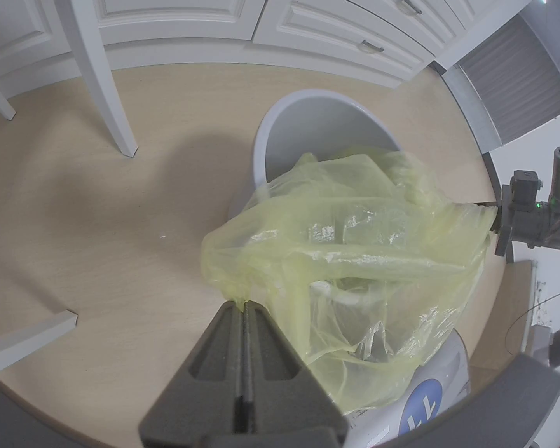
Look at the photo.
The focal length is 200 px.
Compute the norm of the vector from the surface at (359, 74) to the surface at (231, 105).
1) 31.4 centimetres 2) 55.9 centimetres
=> 2
Distance of the surface at (172, 233) from the lens?
1) 31.9 centimetres 2) 15.4 centimetres
=> 1
how far apart the surface at (230, 103) and the surface at (228, 112)
1) 0.8 centimetres 2) 1.5 centimetres 3) 3.1 centimetres
=> 3
Depth to the surface at (228, 112), please.
1) 68.1 centimetres 2) 40.5 centimetres
=> 2
depth of the surface at (359, 74)
1) 106.5 centimetres 2) 37.2 centimetres 3) 180.0 centimetres 4) 63.0 centimetres
=> 4
Estimate the camera's range to the surface at (230, 103).
1) 15.1 centimetres 2) 24.9 centimetres 3) 9.1 centimetres 4) 41.1 centimetres
=> 4
Where along the depth axis is the surface at (111, 46), counting from the camera?
1) 22.5 centimetres 2) 42.9 centimetres 3) 11.8 centimetres 4) 81.9 centimetres
=> 1
